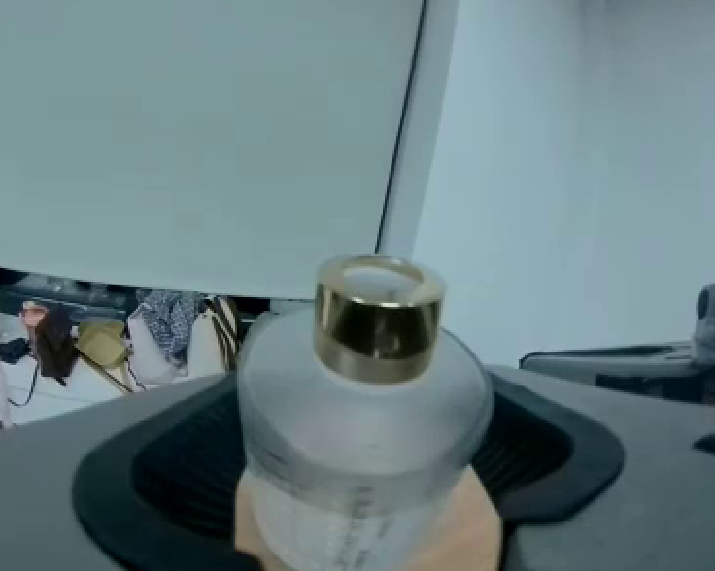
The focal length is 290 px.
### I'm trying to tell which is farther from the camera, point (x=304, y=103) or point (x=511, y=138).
Point (x=511, y=138)

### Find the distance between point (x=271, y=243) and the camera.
103.6 cm

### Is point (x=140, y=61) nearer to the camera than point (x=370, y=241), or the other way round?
Point (x=140, y=61)

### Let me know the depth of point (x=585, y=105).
127.5 cm

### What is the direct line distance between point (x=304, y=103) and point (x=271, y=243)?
52.3 cm

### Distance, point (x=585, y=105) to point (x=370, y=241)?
157.5 cm

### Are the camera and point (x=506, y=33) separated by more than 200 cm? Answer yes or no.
No

